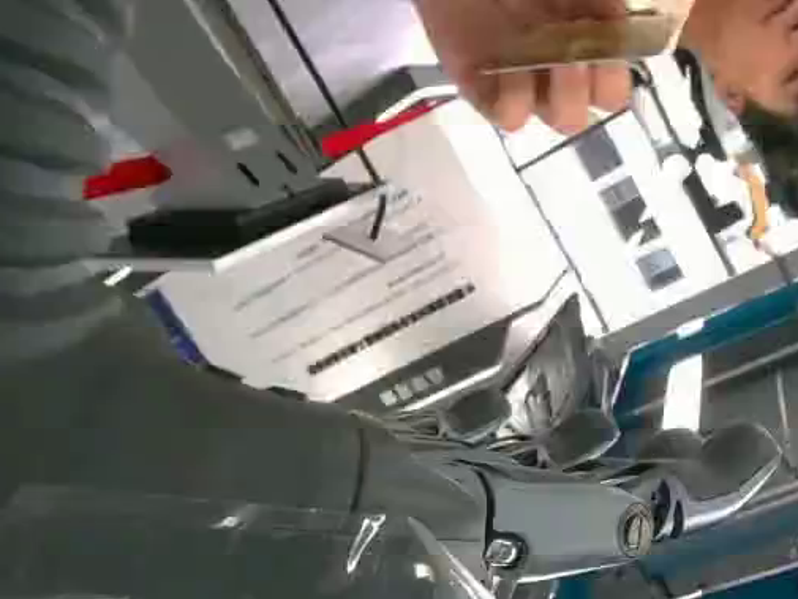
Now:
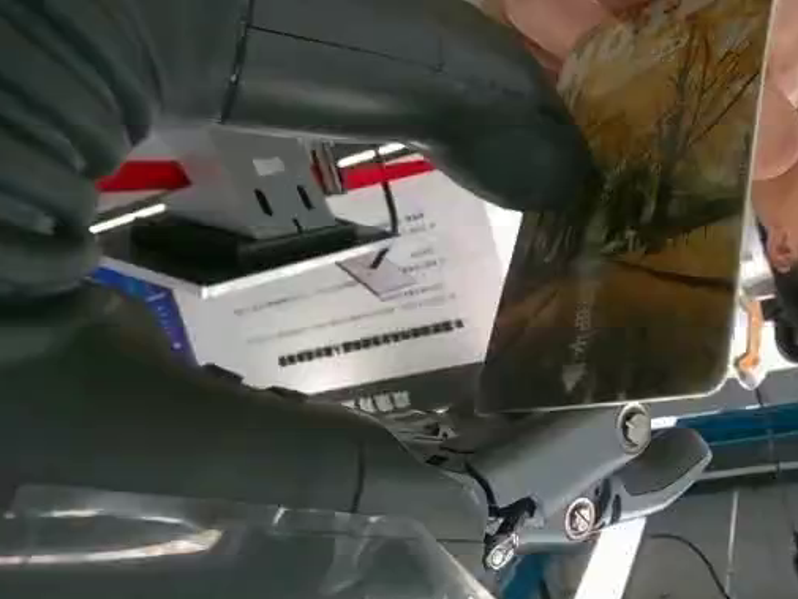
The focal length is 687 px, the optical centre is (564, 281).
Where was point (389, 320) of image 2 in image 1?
[403, 302]
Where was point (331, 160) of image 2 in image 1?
[302, 132]
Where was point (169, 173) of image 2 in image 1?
[149, 169]
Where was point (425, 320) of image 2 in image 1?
[437, 293]
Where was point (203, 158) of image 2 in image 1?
[176, 144]
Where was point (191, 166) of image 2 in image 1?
[168, 157]
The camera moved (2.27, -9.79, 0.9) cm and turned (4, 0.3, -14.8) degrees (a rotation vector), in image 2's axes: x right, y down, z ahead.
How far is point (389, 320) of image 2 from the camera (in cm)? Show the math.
Same point in image 1: (403, 302)
Lens distortion: small
Corrected for the turn = (403, 302) rotated by (-4, -0.3, 14.8) degrees = (393, 307)
Disparity in y = 307 - 320 = -13 px
Pixels from centre = 307 - 281 = 26 px
Depth = (focal length * move down - pixels from centre * move ahead) / disparity = (687 * (-9.79) - 26 * 0.9) / (-13) = (-6725.73 - 23.4) / (-13) = -6749.13 / (-13) = 519.2 cm
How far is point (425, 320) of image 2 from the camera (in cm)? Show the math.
Same point in image 1: (437, 293)
Lens distortion: small
Corrected for the turn = (437, 293) rotated by (-4, -0.3, 14.8) degrees = (428, 307)
Disparity in y = 307 - 320 = -13 px
Pixels from centre = 307 - 281 = 26 px
Depth = (focal length * move down - pixels from centre * move ahead) / disparity = (687 * (-9.79) - 26 * 0.9) / (-13) = (-6725.73 - 23.4) / (-13) = -6749.13 / (-13) = 519.2 cm
